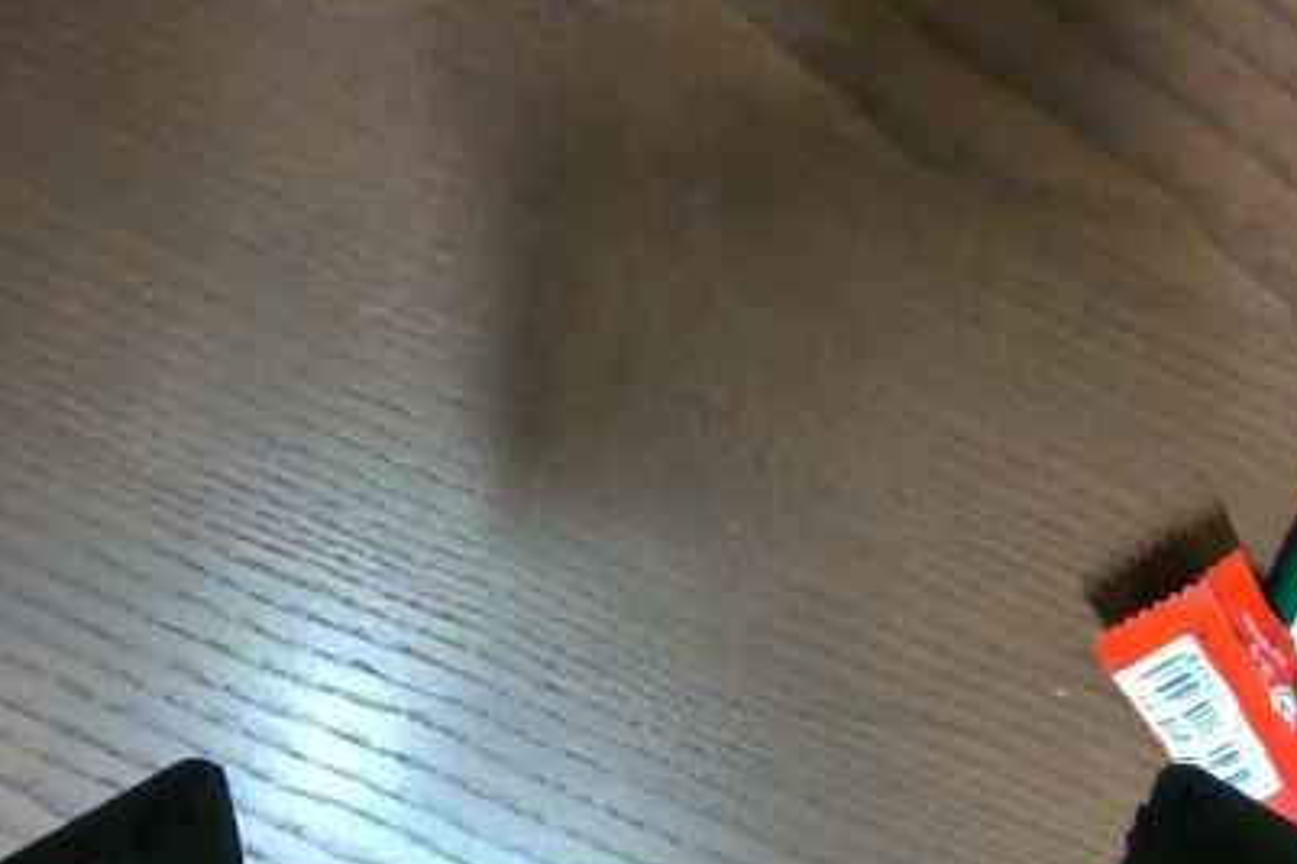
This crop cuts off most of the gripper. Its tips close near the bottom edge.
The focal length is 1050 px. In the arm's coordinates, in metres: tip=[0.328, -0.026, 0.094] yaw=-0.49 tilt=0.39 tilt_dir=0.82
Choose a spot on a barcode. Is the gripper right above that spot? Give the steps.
Barcode: at (1182, 697)
Where the gripper would land: (615, 585)
Error right in the image ≈ 0.103 m
Error up in the image ≈ -0.017 m
Image right, in the arm's axes = (cos(yaw), sin(yaw)) = (cos(-0.49), sin(-0.49)) = (0.882, -0.471)
Image up, in the arm's axes = (-sin(yaw), cos(yaw)) = (0.471, 0.882)
Move = error right × image right + error up × image up = 0.103 × (0.882, -0.471) + (-0.017) × (0.471, 0.882) = (0.083, -0.064) m
Target = tip + move = (0.328, -0.026) + (0.083, -0.064) = (0.411, -0.090) m
Length of the move = √(0.083² + (-0.064)²) = 0.105 m
Lined up (within 0.02 m)? 0.105 ≥ 0.02, so no
